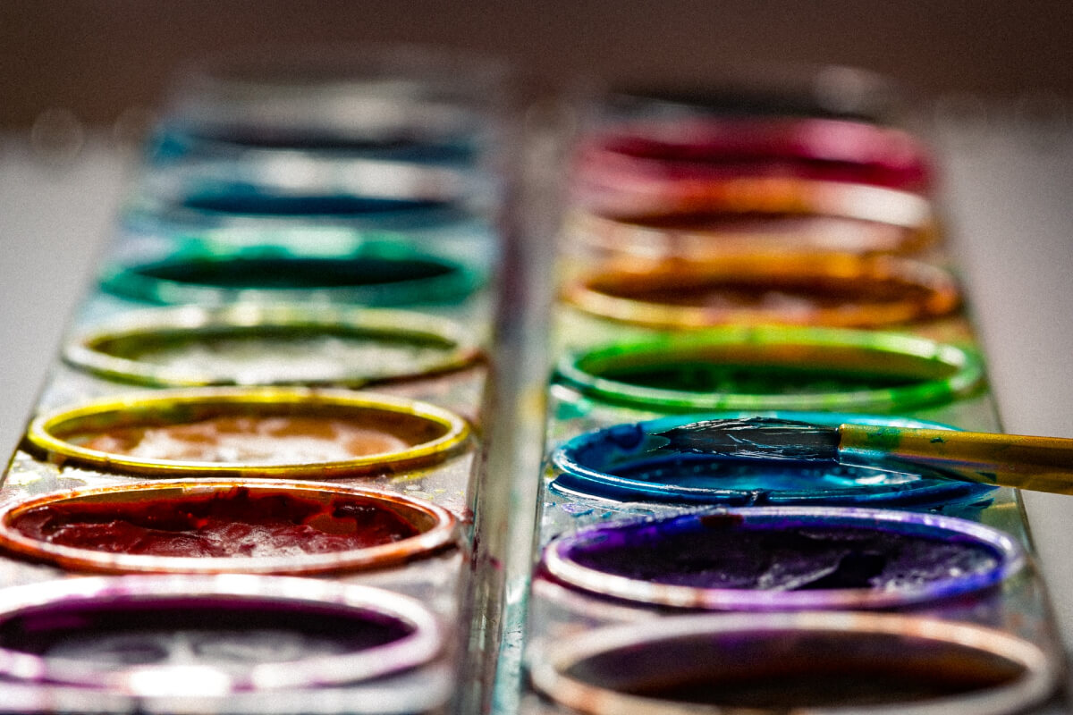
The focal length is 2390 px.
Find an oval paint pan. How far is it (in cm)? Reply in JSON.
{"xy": [784, 559], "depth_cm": 14.8}
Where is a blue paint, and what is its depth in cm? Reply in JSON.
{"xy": [744, 479], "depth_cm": 16.4}
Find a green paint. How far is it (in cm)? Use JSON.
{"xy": [776, 372], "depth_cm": 18.7}
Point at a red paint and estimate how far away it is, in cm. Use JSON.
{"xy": [218, 525], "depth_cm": 15.4}
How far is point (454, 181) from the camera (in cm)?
23.5
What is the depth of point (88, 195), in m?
0.24
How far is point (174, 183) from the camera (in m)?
0.23
